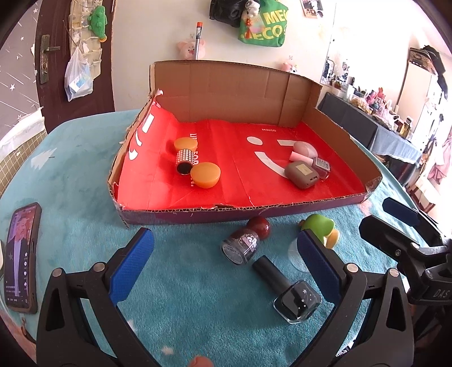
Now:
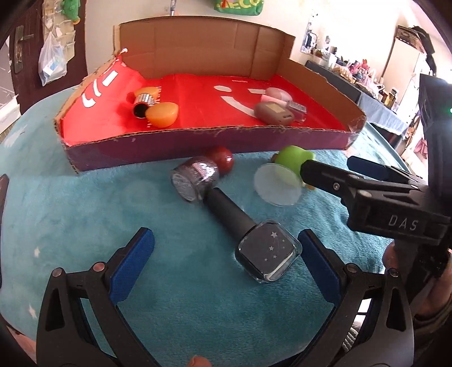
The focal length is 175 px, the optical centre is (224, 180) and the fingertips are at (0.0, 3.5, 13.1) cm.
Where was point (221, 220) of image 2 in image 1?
[263, 278]
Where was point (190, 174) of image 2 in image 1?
[239, 245]
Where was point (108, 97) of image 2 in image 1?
[149, 146]
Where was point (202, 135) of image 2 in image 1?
[249, 212]
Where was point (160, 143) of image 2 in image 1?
[212, 216]
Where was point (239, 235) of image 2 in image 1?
[281, 292]
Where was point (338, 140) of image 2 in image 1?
[355, 199]
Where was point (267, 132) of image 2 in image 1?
[299, 206]
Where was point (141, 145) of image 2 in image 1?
[196, 216]
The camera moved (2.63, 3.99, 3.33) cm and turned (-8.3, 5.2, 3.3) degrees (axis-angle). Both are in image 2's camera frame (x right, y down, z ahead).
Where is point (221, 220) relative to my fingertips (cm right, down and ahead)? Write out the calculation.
Match in image 1: (263, 278)
Lens distortion: too large to triangulate
Estimated depth ≈ 11.8 cm
Right of the camera = (x − centre x) × depth / focal length = (221 − 224) × 11.8 / 175 = -0.2 cm
Down from the camera = (y − centre y) × depth / focal length = (220 − 180) × 11.8 / 175 = 2.7 cm
From the fingertips = (right, down, depth) − fingertips = (-0.2, 2.7, 11.8) − (0.0, 3.5, 13.1) = (-0.2, -0.8, -1.3) cm
Between the fingers? maybe
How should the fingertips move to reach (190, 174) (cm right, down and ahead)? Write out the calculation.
Match in image 1: (239, 245)
Lens distortion: too large to triangulate
Estimated depth ≈ 12.0 cm
Right of the camera = (x − centre x) × depth / focal length = (190 − 224) × 12.0 / 175 = -2.3 cm
Down from the camera = (y − centre y) × depth / focal length = (174 − 180) × 12.0 / 175 = -0.4 cm
From the fingertips = (right, down, depth) − fingertips = (-2.3, -0.4, 12.0) − (0.0, 3.5, 13.1) = (-2.3, -3.9, -1.1) cm
Between the fingers? no
